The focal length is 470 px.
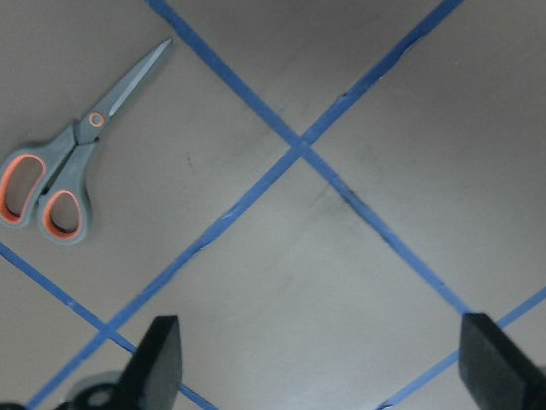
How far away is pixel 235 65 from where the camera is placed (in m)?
0.341

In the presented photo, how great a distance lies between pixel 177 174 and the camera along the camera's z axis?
371mm

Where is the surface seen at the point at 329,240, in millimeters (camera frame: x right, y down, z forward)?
(47, 30, 387)

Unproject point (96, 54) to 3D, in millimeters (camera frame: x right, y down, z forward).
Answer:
(-127, -109, 341)

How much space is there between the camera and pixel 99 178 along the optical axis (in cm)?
37.4

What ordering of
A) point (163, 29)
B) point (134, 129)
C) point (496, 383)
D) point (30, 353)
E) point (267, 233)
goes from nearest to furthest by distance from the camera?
point (496, 383), point (163, 29), point (134, 129), point (267, 233), point (30, 353)

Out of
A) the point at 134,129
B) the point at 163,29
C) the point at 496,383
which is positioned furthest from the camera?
the point at 134,129

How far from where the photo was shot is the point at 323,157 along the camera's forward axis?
1.192 ft

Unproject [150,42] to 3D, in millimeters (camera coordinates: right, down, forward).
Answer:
(-88, -117, 337)

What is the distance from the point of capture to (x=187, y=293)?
1.338ft

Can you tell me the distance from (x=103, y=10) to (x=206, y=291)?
233 millimetres

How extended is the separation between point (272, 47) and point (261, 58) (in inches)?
0.43

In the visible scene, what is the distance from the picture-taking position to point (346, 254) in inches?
15.42

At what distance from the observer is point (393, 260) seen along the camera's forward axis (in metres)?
0.392

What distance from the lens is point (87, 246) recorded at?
392 millimetres

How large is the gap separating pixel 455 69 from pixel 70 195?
311 mm

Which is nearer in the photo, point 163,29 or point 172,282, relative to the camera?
point 163,29

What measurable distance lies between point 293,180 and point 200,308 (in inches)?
5.67

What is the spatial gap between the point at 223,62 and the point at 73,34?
108mm

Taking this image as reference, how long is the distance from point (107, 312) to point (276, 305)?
148 millimetres

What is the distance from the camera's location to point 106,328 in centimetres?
41.7

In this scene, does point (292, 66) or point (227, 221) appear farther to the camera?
point (227, 221)

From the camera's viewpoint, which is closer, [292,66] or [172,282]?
[292,66]
